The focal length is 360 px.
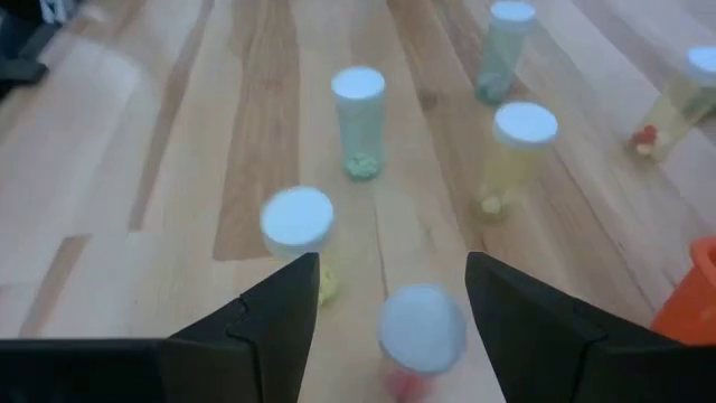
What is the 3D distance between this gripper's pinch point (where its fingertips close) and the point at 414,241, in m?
0.087

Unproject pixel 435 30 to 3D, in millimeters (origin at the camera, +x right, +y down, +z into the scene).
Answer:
(69, -155, 324)

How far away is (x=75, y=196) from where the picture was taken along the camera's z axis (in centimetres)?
22.1

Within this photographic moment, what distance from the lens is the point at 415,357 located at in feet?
0.330

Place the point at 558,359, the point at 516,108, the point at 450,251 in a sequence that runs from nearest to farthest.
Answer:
the point at 558,359 < the point at 516,108 < the point at 450,251

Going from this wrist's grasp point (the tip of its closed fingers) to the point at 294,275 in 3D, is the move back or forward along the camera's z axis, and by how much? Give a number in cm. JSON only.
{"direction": "back", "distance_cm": 2.3}

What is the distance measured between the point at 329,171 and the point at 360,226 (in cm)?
4.6

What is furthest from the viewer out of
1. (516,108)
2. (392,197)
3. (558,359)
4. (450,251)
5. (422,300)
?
(392,197)

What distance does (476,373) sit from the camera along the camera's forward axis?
0.153m

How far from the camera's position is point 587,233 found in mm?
193

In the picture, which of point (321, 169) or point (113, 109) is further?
point (113, 109)

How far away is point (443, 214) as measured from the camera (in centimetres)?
20.4

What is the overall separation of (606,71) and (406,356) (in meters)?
0.292

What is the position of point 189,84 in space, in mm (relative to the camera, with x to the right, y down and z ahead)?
(-135, -95, 288)

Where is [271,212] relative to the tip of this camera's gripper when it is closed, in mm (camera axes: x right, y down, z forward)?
(-42, -15, 23)

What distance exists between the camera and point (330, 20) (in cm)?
34.1

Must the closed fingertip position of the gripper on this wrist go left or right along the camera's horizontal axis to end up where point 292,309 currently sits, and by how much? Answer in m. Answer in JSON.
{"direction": "left", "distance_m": 0.025}

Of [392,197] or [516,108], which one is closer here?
[516,108]

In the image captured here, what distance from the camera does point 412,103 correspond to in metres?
0.264

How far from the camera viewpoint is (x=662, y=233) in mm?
191

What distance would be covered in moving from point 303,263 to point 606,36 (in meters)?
0.350

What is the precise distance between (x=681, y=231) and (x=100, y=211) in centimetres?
32.7

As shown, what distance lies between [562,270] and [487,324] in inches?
4.43

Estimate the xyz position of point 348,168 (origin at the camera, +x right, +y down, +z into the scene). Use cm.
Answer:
(-0.6, -2.1, 21.8)

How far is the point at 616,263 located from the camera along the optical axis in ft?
0.594

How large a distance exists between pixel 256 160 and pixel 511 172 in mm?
152
